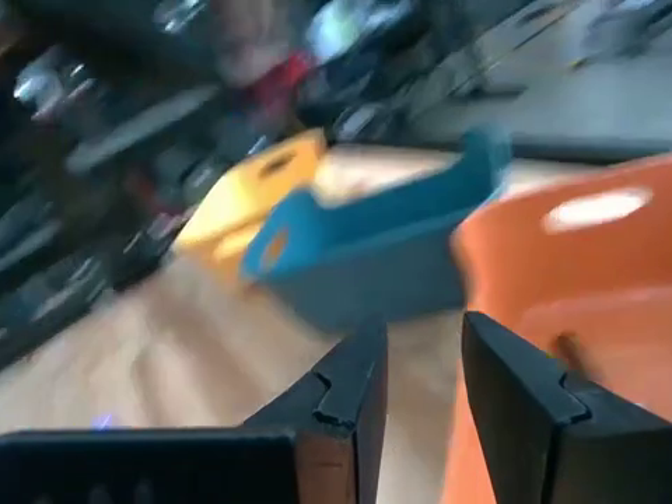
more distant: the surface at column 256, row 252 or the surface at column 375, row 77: The surface at column 375, row 77
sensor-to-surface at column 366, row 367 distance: 3 inches
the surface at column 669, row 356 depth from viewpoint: 8 inches
